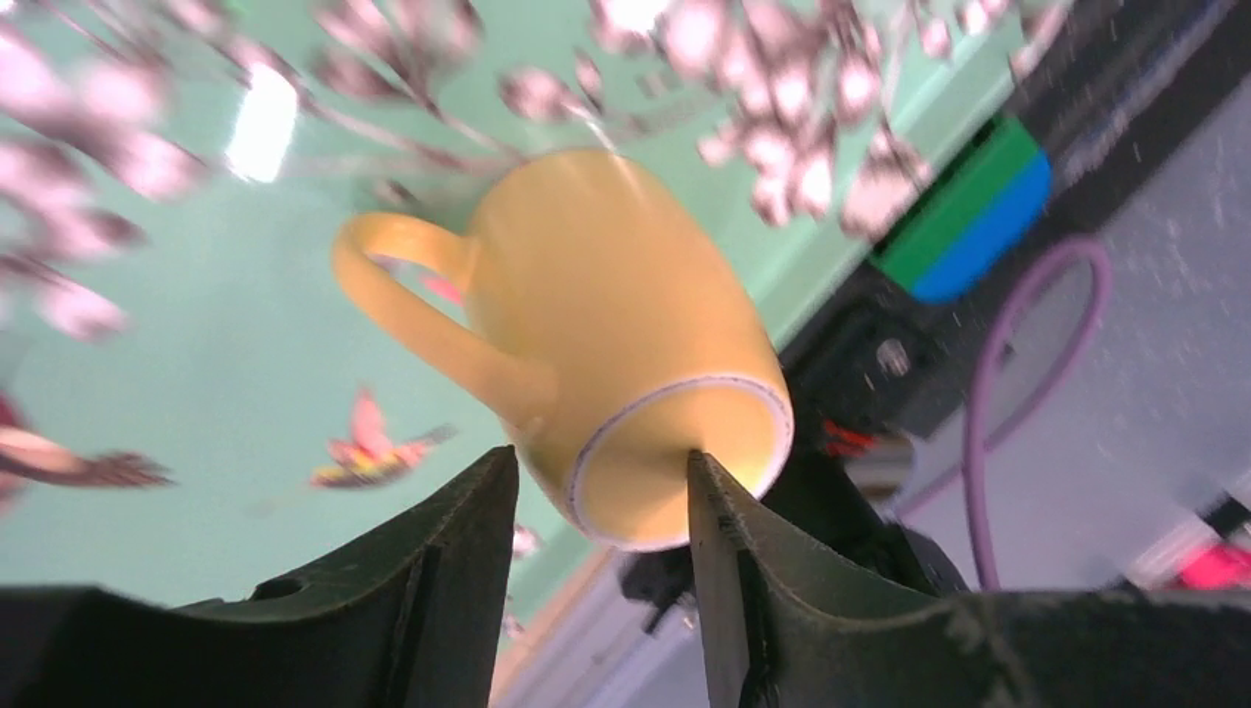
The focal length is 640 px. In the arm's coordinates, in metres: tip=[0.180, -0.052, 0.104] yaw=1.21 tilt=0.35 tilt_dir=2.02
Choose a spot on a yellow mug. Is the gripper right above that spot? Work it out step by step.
Yellow mug: pixel (614, 357)
Going straight down, the gripper lands at: (601, 463)
Gap right in the picture ≈ 0.004 m
Gap up in the picture ≈ 0.027 m
Picture right, in the arm's axes = (cos(yaw), sin(yaw)) = (cos(1.21), sin(1.21)) = (0.353, 0.936)
Picture up, in the arm's axes = (-sin(yaw), cos(yaw)) = (-0.936, 0.353)
Move = gap right × picture right + gap up × picture up = 0.004 × (0.353, 0.936) + 0.027 × (-0.936, 0.353) = (-0.024, 0.013) m
New position = tip + move = (0.180, -0.052) + (-0.024, 0.013) = (0.156, -0.039) m
Distance to move = √((-0.024)² + 0.013²) = 0.027 m
Lined up (within 0.02 m)? 0.027 ≥ 0.02, so no
